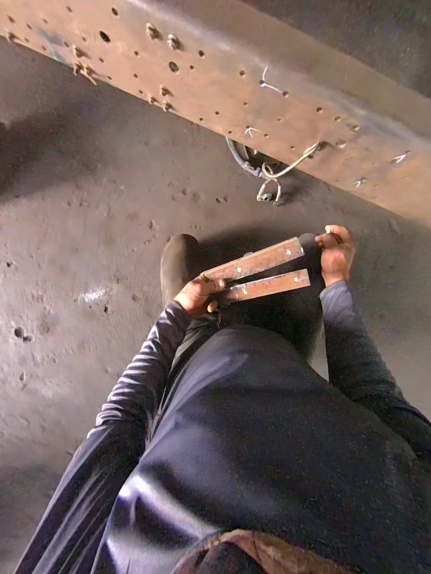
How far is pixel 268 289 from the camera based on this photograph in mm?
423

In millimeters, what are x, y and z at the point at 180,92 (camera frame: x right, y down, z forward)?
(-81, -449, 453)

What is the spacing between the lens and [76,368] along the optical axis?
29.81 inches

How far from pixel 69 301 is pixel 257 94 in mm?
854

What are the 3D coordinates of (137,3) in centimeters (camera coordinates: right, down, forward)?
(-12.9, -47.0, 32.5)

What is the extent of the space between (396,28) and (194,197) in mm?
891

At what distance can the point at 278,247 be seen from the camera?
414mm

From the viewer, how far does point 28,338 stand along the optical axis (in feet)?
2.428

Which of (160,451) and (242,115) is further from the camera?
(242,115)

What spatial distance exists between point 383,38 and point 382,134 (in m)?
0.730

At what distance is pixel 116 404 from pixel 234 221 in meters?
0.686

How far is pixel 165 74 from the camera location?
16.71 inches

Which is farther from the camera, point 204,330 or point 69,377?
point 69,377

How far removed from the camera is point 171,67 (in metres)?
0.402

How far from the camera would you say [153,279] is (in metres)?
0.768

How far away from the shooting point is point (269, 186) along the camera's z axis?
2.499 feet

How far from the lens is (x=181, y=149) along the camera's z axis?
78.7cm

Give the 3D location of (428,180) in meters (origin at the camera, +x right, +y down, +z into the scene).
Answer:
(0.480, -0.241, 0.442)

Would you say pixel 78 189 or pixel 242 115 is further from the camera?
pixel 78 189

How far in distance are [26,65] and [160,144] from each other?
0.601 metres

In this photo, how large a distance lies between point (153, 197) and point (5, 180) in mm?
531

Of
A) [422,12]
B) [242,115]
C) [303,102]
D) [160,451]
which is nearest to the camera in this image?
[160,451]

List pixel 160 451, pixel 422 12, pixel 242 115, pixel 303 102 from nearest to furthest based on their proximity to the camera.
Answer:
pixel 160 451 < pixel 303 102 < pixel 242 115 < pixel 422 12
